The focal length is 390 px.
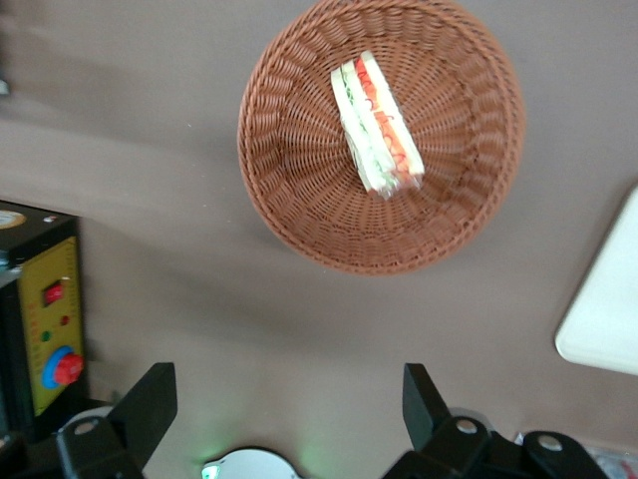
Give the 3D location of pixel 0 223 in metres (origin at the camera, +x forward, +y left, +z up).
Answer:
(0.452, 0.378, 0.026)

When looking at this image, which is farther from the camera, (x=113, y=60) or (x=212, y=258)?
(x=212, y=258)

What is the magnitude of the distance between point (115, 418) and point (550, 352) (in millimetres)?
586

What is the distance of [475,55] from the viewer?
0.372 meters

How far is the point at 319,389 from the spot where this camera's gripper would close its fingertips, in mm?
467

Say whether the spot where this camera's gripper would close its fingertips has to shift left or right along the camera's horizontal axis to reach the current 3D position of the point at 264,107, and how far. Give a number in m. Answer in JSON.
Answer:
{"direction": "left", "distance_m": 0.049}

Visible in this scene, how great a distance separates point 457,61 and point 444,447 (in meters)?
0.396

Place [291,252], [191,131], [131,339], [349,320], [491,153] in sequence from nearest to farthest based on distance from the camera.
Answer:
[491,153] < [191,131] < [291,252] < [349,320] < [131,339]

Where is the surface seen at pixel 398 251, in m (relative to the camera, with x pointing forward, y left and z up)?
(0.460, -0.091, -0.009)

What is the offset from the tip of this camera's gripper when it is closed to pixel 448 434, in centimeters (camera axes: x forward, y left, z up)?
(-6.3, -4.5, 0.3)

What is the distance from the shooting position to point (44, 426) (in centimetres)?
52.8

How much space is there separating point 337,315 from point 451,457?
0.457 metres

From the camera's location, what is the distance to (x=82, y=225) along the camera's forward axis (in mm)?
517

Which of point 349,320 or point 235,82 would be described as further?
point 349,320

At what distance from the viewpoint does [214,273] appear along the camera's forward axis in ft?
1.748

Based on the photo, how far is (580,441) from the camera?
60.1 centimetres

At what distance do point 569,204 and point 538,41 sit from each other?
188 mm

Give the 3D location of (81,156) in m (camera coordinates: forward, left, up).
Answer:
(0.481, 0.301, 0.111)

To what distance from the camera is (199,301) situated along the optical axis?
1.810 feet

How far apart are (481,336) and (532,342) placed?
0.234 ft

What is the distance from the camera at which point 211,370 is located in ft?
1.964

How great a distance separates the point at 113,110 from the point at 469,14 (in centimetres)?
40.0

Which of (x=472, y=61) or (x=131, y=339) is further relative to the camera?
(x=131, y=339)

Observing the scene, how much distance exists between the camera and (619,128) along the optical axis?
425 millimetres

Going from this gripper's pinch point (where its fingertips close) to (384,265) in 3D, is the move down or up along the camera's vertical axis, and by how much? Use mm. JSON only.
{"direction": "up", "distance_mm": 28}

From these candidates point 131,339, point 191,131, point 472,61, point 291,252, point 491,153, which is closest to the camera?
point 472,61

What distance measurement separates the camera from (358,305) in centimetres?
53.6
